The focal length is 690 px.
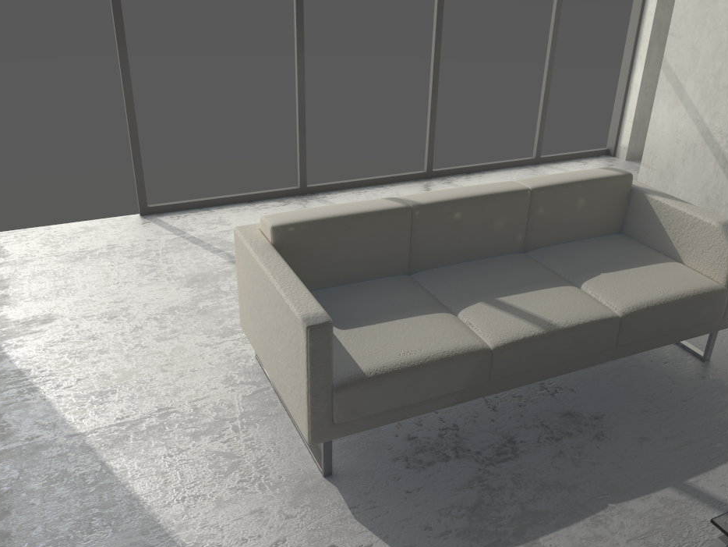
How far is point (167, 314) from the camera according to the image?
3.18 metres

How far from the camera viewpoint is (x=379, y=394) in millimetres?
2169

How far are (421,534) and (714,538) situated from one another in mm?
886

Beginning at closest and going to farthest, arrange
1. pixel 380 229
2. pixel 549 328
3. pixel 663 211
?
pixel 549 328
pixel 380 229
pixel 663 211

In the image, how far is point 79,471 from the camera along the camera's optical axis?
2266 mm

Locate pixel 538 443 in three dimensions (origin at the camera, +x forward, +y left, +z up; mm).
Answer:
(2430, -617, -601)

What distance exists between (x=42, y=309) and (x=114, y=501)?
1.38 m

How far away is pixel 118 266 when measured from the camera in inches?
142

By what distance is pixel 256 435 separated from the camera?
8.02ft

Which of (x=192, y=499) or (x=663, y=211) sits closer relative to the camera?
(x=192, y=499)

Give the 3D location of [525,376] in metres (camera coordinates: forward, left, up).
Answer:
(2.45, -0.58, -0.37)

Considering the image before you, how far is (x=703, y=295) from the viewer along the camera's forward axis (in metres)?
2.69

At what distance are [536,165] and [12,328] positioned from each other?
3820 mm

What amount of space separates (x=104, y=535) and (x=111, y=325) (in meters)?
1.24

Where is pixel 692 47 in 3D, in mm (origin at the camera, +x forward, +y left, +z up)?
(3905, -1865, 1278)

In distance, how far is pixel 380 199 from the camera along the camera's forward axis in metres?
2.74

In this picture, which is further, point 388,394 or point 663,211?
point 663,211

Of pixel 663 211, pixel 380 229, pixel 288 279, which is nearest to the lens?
pixel 288 279

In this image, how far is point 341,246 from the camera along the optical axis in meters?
2.60

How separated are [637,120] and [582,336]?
351cm

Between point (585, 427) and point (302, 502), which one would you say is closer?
point (302, 502)

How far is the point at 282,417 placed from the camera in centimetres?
254

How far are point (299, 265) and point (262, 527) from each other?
3.06 feet
